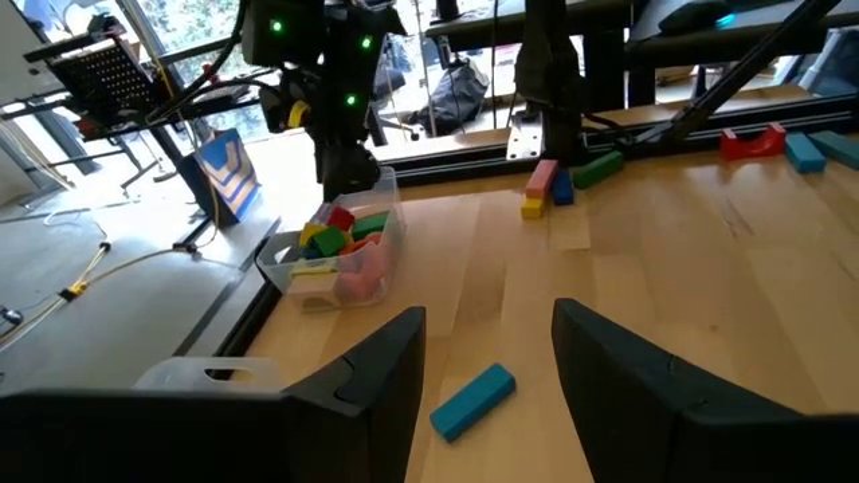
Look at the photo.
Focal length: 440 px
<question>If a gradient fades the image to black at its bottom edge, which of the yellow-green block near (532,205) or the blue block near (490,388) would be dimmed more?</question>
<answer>The blue block</answer>
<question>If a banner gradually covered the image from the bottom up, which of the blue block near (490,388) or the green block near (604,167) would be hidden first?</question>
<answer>The blue block</answer>
